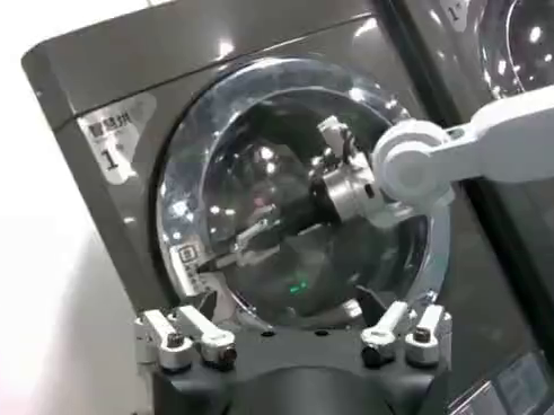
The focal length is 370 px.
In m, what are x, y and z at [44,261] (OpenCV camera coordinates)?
(-0.750, 0.173, 1.183)

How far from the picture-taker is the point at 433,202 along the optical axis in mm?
447

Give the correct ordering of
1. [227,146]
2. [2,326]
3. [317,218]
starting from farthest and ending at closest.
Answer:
1. [2,326]
2. [227,146]
3. [317,218]

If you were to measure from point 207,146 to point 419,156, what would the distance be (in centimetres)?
33.8

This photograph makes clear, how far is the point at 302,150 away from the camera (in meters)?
0.70

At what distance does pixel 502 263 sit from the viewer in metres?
0.82

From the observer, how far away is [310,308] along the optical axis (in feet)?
2.27

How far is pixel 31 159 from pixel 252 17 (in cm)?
94.5

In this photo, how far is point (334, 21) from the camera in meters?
0.76

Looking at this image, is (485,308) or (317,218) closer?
(317,218)

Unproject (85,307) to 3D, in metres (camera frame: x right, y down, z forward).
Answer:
(-0.628, 0.327, 1.202)

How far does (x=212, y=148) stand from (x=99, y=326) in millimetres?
908

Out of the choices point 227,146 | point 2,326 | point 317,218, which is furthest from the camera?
point 2,326

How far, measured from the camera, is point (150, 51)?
627 millimetres

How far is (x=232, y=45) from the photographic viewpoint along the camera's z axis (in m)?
0.67

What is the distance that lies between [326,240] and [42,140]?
1061 millimetres

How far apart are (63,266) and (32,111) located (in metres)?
0.53

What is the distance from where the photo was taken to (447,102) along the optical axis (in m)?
0.81

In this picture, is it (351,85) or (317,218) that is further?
(351,85)

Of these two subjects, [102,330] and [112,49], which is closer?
[112,49]

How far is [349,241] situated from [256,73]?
13.87 inches

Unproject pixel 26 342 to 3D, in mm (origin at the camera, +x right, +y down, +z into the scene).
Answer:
(-777, 418, 1132)

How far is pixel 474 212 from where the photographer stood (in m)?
0.80
